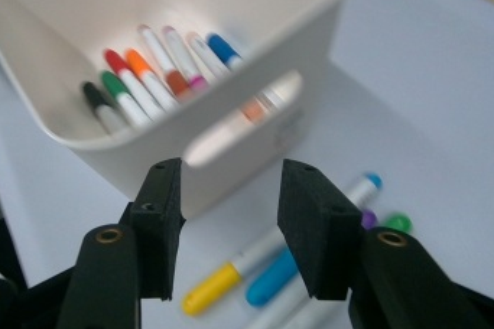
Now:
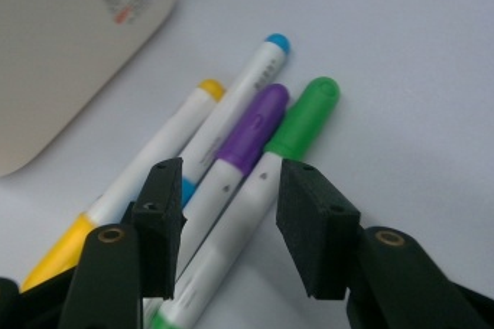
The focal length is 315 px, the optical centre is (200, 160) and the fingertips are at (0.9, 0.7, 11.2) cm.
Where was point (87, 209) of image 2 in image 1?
[233, 261]
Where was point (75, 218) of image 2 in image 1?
[222, 264]
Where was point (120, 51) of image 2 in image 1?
[267, 159]
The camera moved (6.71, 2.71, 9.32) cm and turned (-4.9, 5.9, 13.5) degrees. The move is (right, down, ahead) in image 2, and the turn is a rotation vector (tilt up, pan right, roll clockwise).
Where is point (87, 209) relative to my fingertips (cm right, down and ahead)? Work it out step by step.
Match in image 1: (233, 261)
Lens distortion: small
Without the rotation = (233, 261) rotated by (4.9, -5.9, -13.5) degrees = (219, 225)
Disparity in x = 219 - 87 = 132 px
Pixels from centre = 219 - 200 = 19 px
Depth = (focal length * move right - pixels from centre * move ahead) / disparity = (315 * 6.71 - 19 * 9.32) / 132 = (2113.65 - 177.08) / 132 = 1936.57 / 132 = 14.7 cm
Right of the camera = (x - centre x) * depth / focal length = (87 - 200) * 14.7 / 315 = -5.3 cm
Down from the camera = (y - centre y) * depth / focal length = (209 - 160) * 14.7 / 315 = 2.3 cm
Offset = (right, down, depth) - fingertips = (-5.3, 2.3, 14.7) - (0.9, 0.7, 11.2) = (-6.2, 1.6, 3.5) cm
Between the fingers? no
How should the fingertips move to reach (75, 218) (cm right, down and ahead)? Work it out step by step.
Match in image 1: (222, 264)
Lens distortion: small
Without the rotation = (222, 264) rotated by (4.9, -5.9, -13.5) degrees = (210, 231)
Disparity in x = 210 - 75 = 135 px
Pixels from centre = 210 - 200 = 10 px
Depth = (focal length * move right - pixels from centre * move ahead) / disparity = (315 * 6.71 - 10 * 9.32) / 135 = (2113.65 - 93.2) / 135 = 2020.45 / 135 = 15.0 cm
Right of the camera = (x - centre x) * depth / focal length = (75 - 200) * 15.0 / 315 = -6.0 cm
Down from the camera = (y - centre y) * depth / focal length = (218 - 160) * 15.0 / 315 = 2.8 cm
Offset = (right, down, depth) - fingertips = (-6.0, 2.8, 15.0) - (0.9, 0.7, 11.2) = (-6.9, 2.1, 3.8) cm
Between the fingers? no
